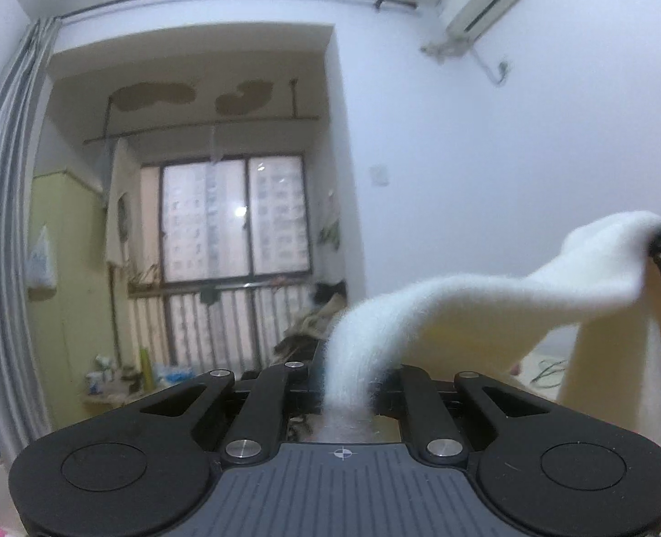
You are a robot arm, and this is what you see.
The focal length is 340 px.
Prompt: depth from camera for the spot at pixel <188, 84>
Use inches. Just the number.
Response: 91.5

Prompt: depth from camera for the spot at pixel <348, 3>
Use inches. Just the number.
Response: 61.0

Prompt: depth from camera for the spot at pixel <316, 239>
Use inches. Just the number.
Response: 115.7

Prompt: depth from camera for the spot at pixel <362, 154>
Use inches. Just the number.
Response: 57.5

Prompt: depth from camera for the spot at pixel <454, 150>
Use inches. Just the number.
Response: 61.3

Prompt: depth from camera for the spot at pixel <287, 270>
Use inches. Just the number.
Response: 119.5

